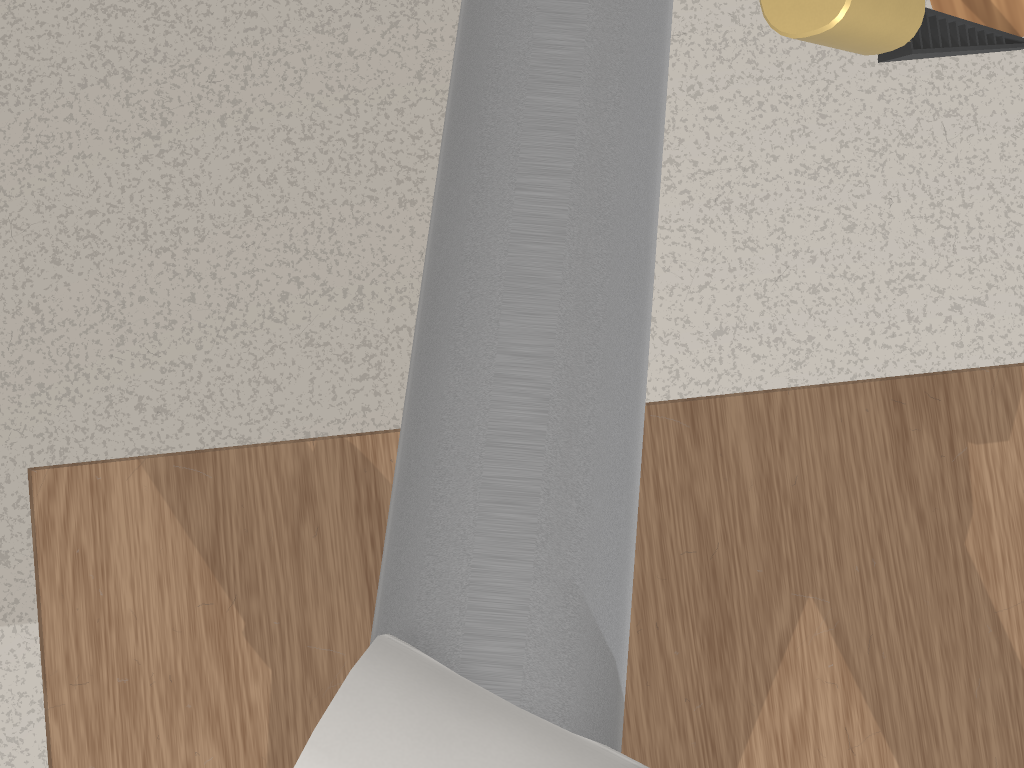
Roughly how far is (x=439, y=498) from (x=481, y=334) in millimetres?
49

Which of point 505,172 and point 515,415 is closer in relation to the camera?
point 515,415

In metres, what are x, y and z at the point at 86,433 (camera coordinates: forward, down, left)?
(2.288, 0.038, 0.331)

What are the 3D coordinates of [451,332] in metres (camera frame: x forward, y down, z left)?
(0.703, -0.012, 0.014)

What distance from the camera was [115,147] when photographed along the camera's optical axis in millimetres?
2350

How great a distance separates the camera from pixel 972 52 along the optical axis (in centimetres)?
106.6

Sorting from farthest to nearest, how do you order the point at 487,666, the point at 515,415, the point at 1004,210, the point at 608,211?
1. the point at 1004,210
2. the point at 608,211
3. the point at 515,415
4. the point at 487,666

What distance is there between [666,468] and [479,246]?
2.055 ft

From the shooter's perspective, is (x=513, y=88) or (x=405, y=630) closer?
(x=405, y=630)

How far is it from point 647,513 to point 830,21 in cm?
41.1

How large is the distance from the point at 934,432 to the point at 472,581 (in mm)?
725

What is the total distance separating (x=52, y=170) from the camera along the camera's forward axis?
234.5 cm

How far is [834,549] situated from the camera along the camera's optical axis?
1328mm

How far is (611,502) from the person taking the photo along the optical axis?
677mm

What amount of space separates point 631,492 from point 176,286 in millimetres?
1659

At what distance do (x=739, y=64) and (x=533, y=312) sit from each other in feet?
5.574

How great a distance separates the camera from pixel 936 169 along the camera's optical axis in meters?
2.351

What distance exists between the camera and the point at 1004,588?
132.4cm

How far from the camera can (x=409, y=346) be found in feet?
7.575

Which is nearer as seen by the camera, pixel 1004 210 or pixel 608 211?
pixel 608 211

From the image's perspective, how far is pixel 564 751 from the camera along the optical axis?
2.016ft

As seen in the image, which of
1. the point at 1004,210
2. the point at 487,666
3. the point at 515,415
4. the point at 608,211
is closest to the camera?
the point at 487,666

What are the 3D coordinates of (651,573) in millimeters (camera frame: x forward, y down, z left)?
(1324, 85, -63)
